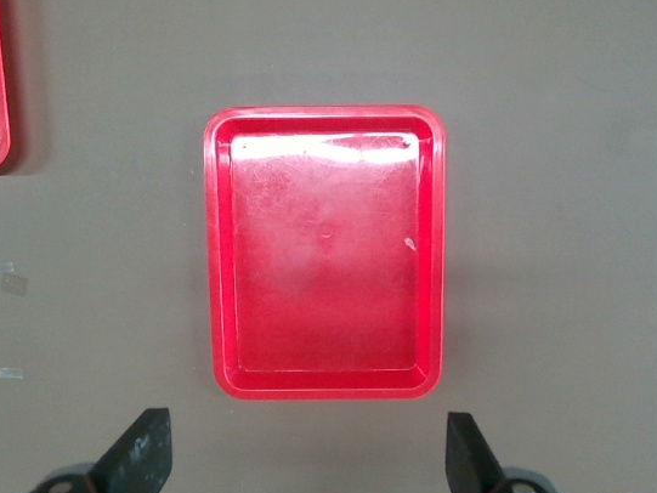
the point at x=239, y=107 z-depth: 20 in
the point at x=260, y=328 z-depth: 22 in
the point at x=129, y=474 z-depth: 5 in
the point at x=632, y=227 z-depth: 21 in
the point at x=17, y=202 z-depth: 22 in
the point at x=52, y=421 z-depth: 23 in
